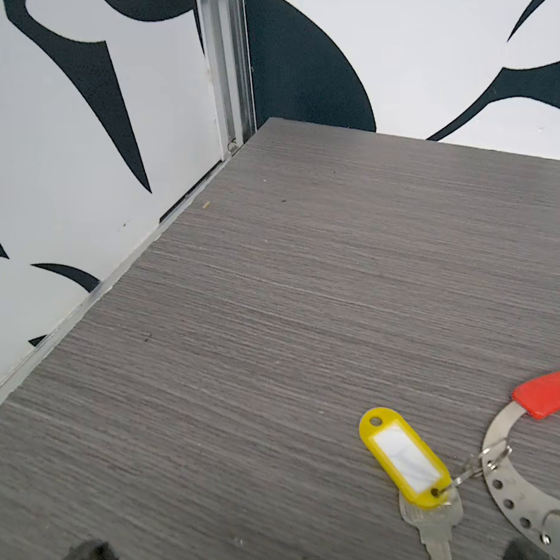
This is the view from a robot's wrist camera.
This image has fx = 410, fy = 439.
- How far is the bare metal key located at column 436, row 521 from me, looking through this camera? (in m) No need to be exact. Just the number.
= 0.16
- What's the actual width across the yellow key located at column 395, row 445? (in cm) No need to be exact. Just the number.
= 2
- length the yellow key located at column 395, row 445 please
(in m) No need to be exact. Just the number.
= 0.05
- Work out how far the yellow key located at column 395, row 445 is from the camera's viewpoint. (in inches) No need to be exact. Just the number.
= 7
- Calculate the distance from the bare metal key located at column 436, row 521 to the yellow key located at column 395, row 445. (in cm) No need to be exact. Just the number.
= 3
